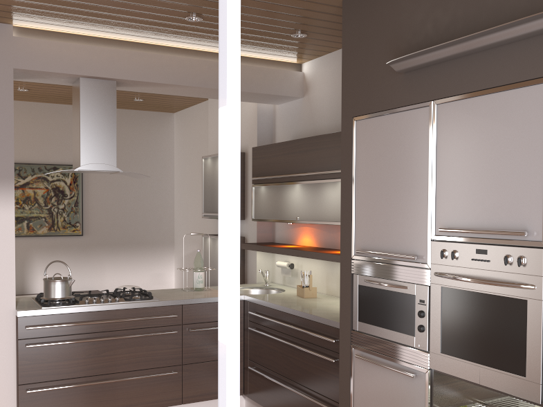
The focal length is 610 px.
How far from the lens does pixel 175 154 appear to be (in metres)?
7.44

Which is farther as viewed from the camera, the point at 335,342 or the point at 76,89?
the point at 76,89

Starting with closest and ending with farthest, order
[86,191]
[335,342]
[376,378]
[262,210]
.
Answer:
1. [376,378]
2. [335,342]
3. [262,210]
4. [86,191]

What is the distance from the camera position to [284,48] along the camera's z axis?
14.6 ft

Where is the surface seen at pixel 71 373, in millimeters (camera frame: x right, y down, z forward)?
(-1306, 1109, 3936)

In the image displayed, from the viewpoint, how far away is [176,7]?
3.54m

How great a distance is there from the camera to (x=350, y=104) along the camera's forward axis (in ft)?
11.0

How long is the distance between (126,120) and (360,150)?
4.50 metres

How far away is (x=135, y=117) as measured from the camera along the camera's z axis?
724 centimetres

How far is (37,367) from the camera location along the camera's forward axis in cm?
383

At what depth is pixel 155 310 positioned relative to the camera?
421cm

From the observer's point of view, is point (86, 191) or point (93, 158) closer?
point (93, 158)

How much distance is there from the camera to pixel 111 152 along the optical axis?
4.23 m

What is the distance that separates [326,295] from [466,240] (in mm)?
2069

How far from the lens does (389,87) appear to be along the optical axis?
3.08 metres

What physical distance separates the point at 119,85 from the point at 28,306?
65.5 inches

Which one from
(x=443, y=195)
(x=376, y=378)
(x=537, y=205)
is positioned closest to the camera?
(x=537, y=205)

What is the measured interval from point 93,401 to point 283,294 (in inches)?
60.7

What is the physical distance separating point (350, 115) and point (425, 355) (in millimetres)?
1322

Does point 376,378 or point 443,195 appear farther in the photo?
point 376,378

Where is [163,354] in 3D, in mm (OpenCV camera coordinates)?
(-756, 1054, 4244)

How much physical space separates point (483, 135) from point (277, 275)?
9.67 feet

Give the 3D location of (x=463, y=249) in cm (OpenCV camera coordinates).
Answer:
(82, 20, 264)
